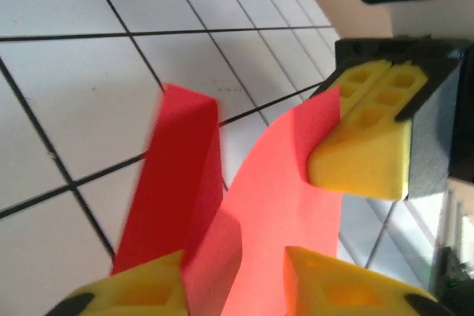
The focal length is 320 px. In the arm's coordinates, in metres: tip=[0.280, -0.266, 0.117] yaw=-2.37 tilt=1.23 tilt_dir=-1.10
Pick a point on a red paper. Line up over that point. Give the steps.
Red paper: pixel (271, 210)
Where the gripper would land: (110, 313)
Offset right in the picture ≈ 0.009 m
Offset up in the picture ≈ 0.019 m
Picture right, in the arm's axes = (cos(yaw), sin(yaw)) = (cos(-2.37), sin(-2.37)) = (-0.717, -0.697)
Picture up, in the arm's axes = (-sin(yaw), cos(yaw)) = (0.697, -0.717)
Move = offset right · picture right + offset up · picture up = 0.009 · (-0.717, -0.697) + 0.019 · (0.697, -0.717) = (0.007, -0.020) m
Goal = tip + move = (0.280, -0.266) + (0.007, -0.020) = (0.287, -0.286) m
Length of the move = √(0.007² + (-0.020)²) = 0.021 m
Lined up before the move (within 0.02 m)? 0.021 ≥ 0.02, so no
